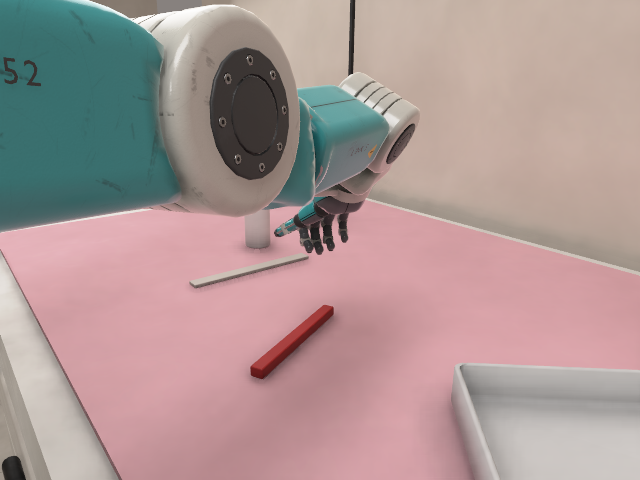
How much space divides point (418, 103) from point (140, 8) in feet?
8.489

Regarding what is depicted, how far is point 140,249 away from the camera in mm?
843

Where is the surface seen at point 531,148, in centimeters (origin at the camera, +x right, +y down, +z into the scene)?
(40.4, -17.5, 94.3)

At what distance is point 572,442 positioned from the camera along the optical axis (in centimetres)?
39.7

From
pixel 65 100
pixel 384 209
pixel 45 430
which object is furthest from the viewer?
pixel 384 209

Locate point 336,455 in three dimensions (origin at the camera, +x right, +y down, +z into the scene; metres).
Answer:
(0.013, 0.169, 0.387)

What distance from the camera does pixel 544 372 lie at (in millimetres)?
437

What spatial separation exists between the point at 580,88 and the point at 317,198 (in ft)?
2.125

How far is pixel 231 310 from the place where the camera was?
2.055ft

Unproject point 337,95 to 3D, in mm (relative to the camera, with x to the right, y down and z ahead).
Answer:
(11, -93, 317)

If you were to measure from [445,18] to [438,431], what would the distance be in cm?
89.8

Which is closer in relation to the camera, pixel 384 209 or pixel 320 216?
pixel 320 216

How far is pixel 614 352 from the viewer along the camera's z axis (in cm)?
53.9

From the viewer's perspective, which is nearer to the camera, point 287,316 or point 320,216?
point 320,216

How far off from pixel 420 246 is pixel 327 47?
72.9 cm

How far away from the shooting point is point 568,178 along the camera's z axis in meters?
0.899

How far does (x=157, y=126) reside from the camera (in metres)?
0.161

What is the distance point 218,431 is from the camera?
1.353 feet

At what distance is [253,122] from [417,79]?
1017 mm

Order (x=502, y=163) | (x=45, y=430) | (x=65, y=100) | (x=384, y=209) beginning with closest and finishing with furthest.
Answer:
(x=65, y=100), (x=45, y=430), (x=502, y=163), (x=384, y=209)

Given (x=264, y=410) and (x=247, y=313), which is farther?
(x=247, y=313)

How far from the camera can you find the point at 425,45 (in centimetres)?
109.0

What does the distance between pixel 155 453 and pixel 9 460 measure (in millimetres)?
447
